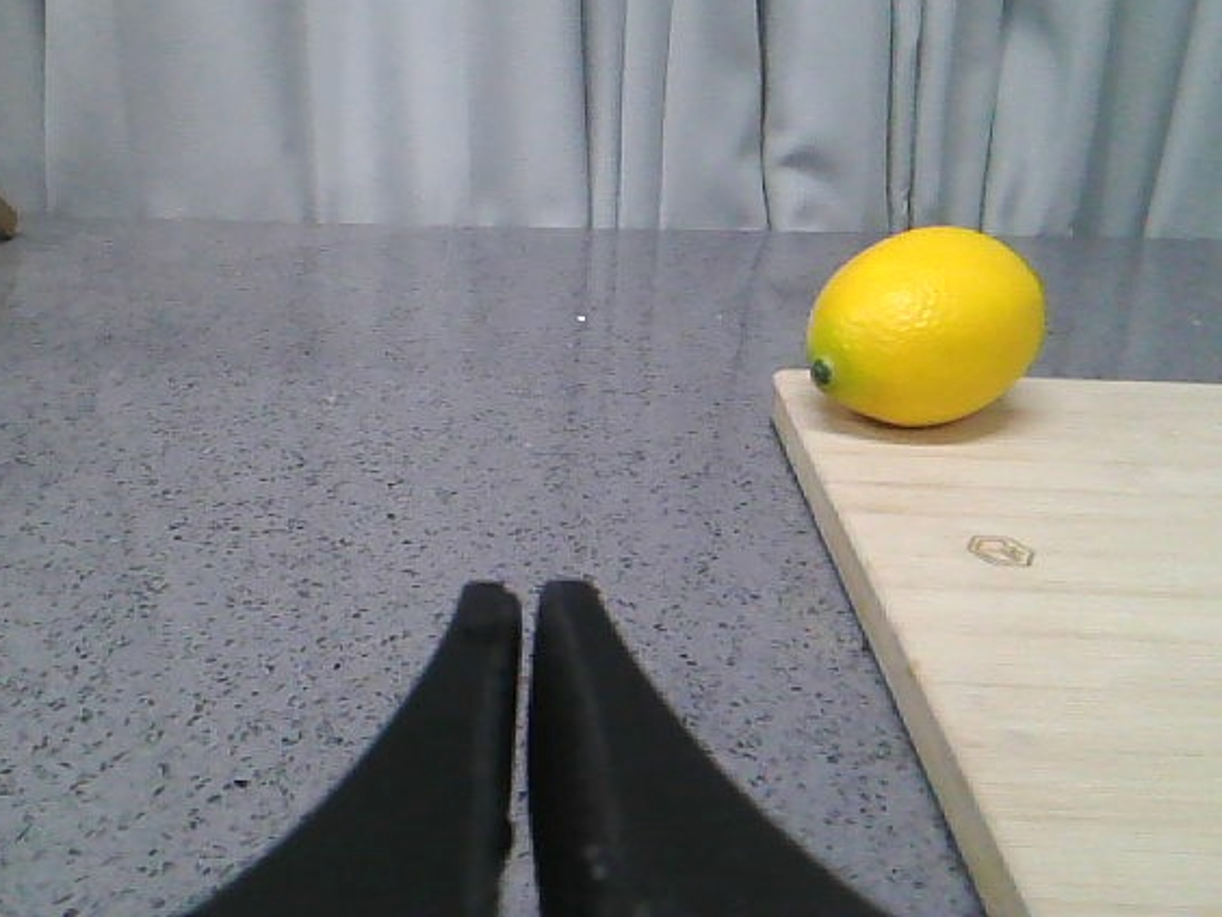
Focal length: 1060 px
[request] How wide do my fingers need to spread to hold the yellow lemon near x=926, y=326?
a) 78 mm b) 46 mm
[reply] a)
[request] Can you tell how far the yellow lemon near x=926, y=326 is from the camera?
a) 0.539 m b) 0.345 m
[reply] b)
